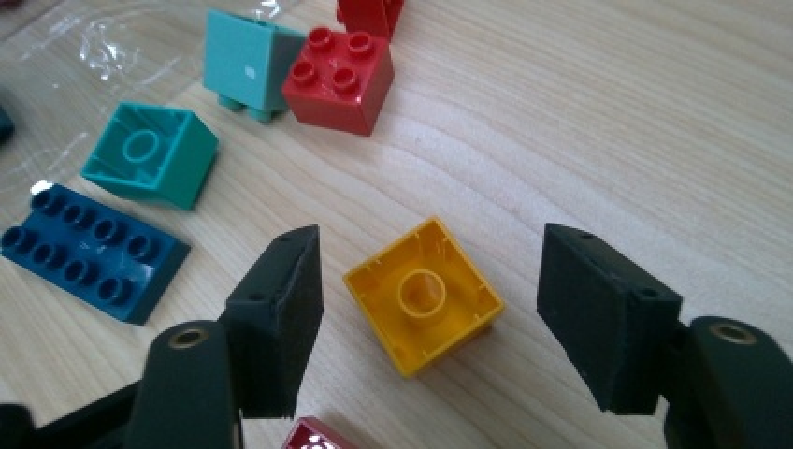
1. To start with the leftmost of the two items in the image, which should the arm pick up, the blue brick at pixel 111,259 or the red block at pixel 339,79?
(a) the red block
(b) the blue brick
b
2. To tow the blue brick at pixel 111,259 further from the centre of the photo, which side of it should the rope be tied to, right or left?
(a) left
(b) right
a
3. If the photo were rotated 90 degrees clockwise, which would be further right: the red block at pixel 339,79 or the blue brick at pixel 111,259?
(a) the red block
(b) the blue brick
a
